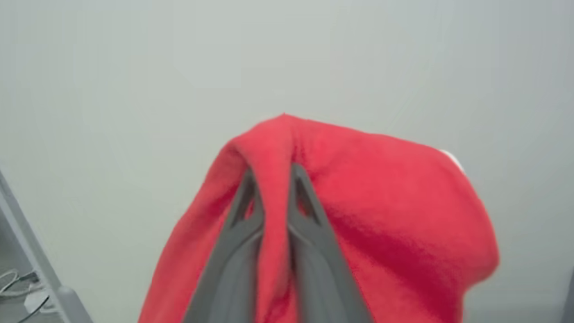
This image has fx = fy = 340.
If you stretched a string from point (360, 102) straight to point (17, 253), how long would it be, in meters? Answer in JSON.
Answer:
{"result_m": 1.538}
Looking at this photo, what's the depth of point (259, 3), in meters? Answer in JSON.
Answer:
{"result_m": 0.433}
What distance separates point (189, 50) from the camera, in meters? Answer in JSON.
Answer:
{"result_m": 0.470}
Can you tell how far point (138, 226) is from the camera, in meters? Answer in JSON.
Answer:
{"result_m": 0.621}
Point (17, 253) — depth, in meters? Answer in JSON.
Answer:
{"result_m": 1.337}
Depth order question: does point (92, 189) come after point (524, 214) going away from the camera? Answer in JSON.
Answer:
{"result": true}
